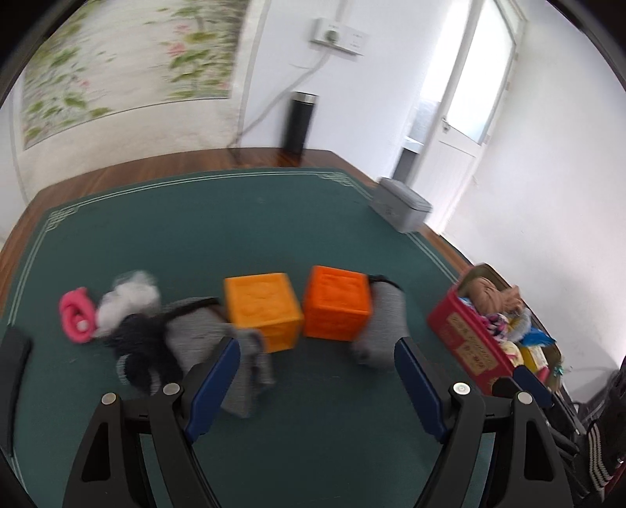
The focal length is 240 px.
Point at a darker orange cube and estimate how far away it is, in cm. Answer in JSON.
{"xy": [336, 303], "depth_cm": 21.7}
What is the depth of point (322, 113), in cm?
64.0
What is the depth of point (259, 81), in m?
0.480
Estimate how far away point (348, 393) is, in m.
0.209
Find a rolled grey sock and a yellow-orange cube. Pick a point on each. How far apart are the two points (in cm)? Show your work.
Rolled grey sock: pixel (381, 324), depth ≈ 20.2 cm
Yellow-orange cube: pixel (262, 308), depth ≈ 19.2 cm
Gap in the image plane ≈ 10.2 cm
Depth gap = 20.2 - 19.2 = 1.0 cm
Distance = √(gap in the image plane² + depth gap²) = √(10.2² + 1.0²) = 10.2 cm
